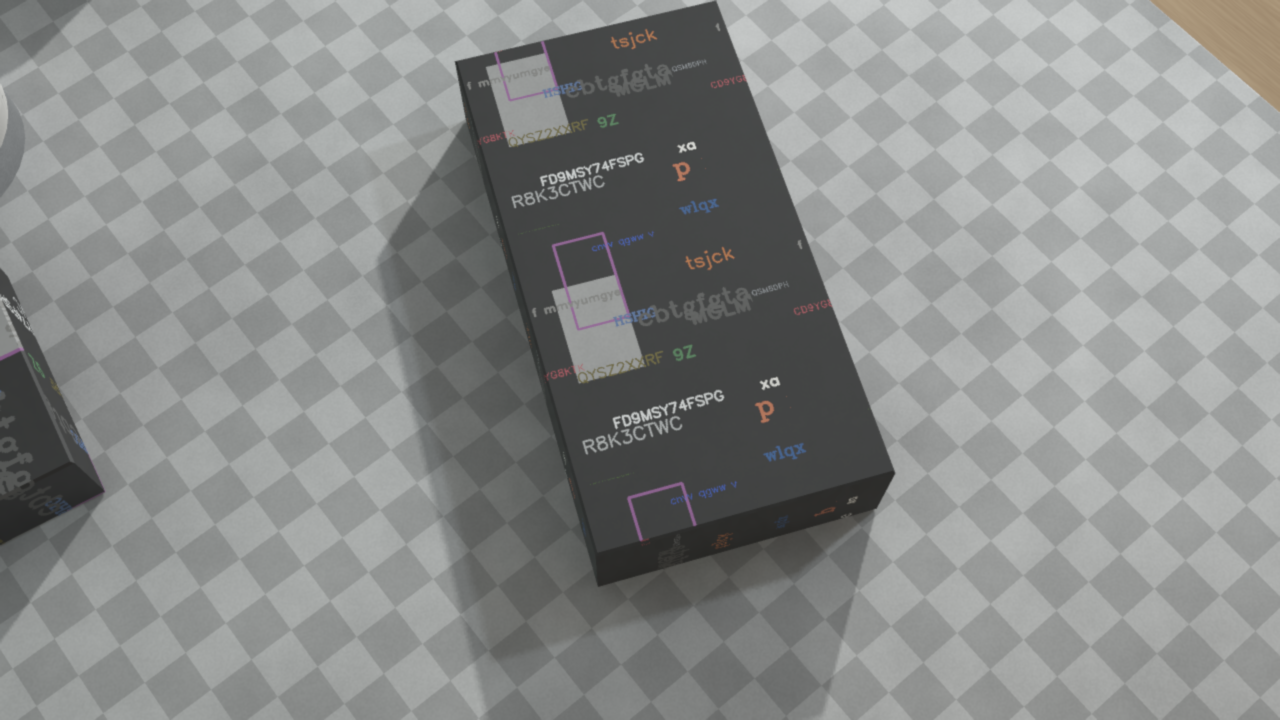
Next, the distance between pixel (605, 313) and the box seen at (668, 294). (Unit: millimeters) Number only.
20
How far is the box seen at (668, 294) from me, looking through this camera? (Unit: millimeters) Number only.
430
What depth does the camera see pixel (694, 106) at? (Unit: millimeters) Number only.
457
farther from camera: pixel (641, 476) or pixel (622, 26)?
pixel (622, 26)
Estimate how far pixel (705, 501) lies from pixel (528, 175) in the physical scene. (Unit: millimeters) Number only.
120
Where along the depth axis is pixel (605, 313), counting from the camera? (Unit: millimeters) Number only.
428
